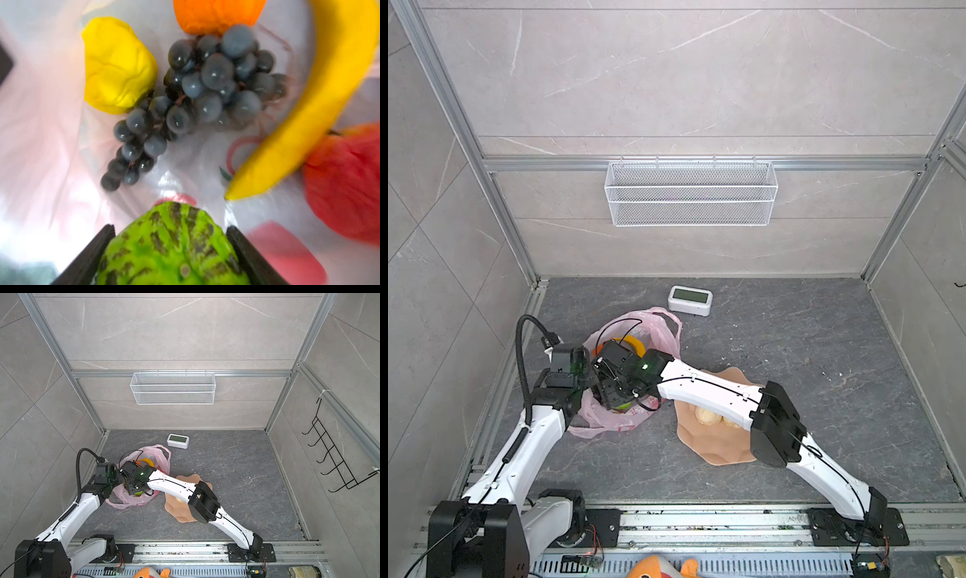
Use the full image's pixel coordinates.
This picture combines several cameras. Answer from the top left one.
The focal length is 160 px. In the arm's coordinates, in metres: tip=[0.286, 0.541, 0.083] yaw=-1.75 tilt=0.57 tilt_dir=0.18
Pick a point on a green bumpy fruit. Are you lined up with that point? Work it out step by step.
Green bumpy fruit: at (175, 253)
Going straight down, the gripper lands at: (169, 232)
Gap right in the image ≈ 0.008 m
Gap up in the image ≈ 0.006 m, after correcting for the viewing angle (in raw pixels, the point is below the landing spot)
Image right, in the arm's axes = (cos(yaw), sin(yaw)) = (cos(-1.75), sin(-1.75)) = (-0.178, -0.984)
Image up, in the arm's axes = (-sin(yaw), cos(yaw)) = (0.984, -0.178)
Move = gap right × image right + gap up × image up = 0.008 × (-0.178, -0.984) + 0.006 × (0.984, -0.178) = (0.004, -0.009) m
Target = tip + move = (0.286, 0.541) + (0.004, -0.009) = (0.290, 0.532) m
Length of the move = √(0.004² + (-0.009)²) = 0.010 m
Lined up (within 0.02 m)? 0.010 < 0.02, so yes
